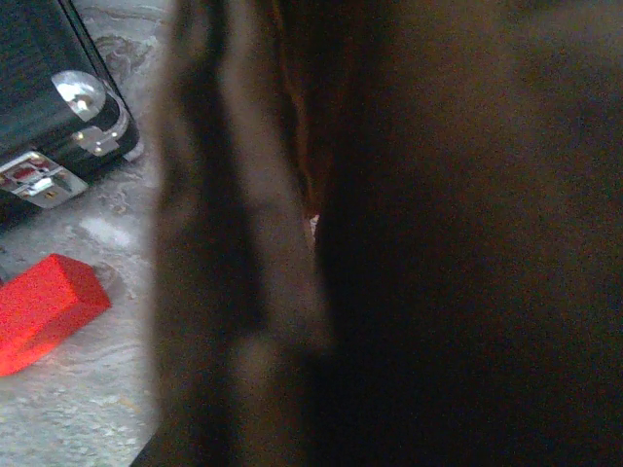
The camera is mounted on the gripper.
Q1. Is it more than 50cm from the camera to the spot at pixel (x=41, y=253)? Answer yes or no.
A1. no

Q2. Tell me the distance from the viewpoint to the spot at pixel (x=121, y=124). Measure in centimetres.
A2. Close to 19.4cm.

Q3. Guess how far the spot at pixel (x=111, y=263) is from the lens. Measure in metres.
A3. Approximately 0.212m.

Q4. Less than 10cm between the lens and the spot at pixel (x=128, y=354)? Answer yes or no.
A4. no

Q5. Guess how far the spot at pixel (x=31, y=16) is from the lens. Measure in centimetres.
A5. The spot at pixel (x=31, y=16) sits about 18.0cm away.

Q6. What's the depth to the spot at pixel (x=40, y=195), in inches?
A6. Somewhere near 7.6in.

